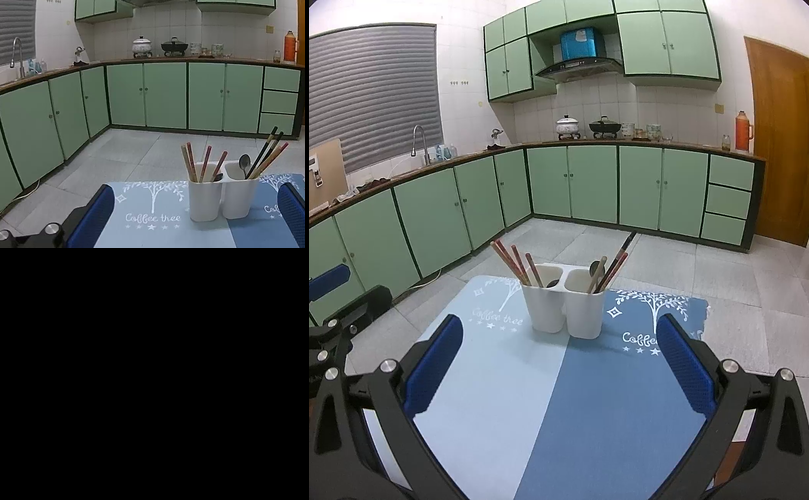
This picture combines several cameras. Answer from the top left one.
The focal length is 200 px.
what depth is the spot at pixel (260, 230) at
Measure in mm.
358mm

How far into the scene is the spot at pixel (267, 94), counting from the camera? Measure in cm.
167.9cm

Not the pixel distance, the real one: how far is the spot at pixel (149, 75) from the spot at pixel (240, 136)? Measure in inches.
44.4in

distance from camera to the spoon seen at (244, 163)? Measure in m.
0.411m

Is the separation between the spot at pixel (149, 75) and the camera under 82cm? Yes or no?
No

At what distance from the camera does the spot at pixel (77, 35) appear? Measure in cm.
237.1cm

